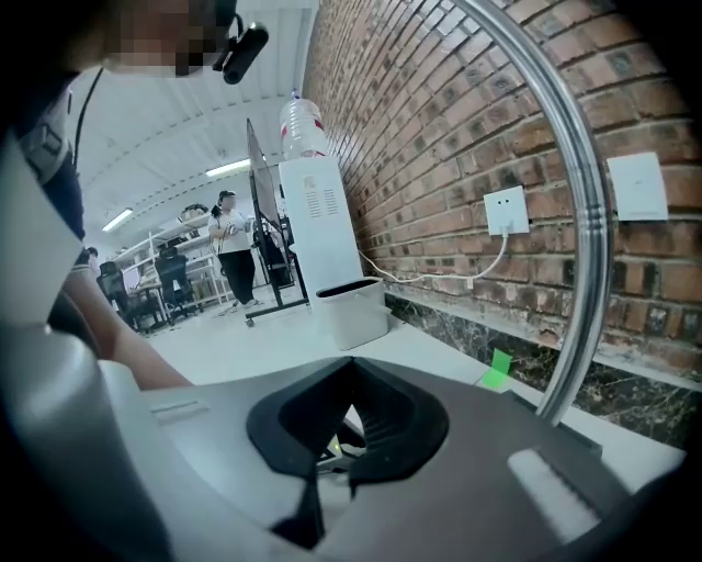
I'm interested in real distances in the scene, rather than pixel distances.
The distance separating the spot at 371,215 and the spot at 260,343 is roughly 918 mm.
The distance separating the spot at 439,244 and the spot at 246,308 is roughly 2073 mm.
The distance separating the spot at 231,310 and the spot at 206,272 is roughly 1560 mm.
